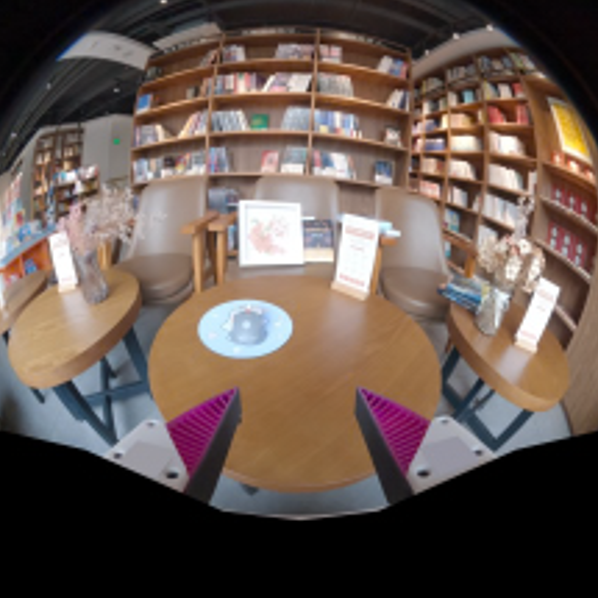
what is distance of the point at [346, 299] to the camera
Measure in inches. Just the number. 25.6
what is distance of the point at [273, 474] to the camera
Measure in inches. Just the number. 9.7
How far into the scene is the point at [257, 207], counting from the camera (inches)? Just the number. 39.8
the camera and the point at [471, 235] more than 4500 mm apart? No.
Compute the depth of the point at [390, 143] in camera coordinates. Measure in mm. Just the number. 1716
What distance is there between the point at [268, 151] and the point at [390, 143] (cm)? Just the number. 111.9
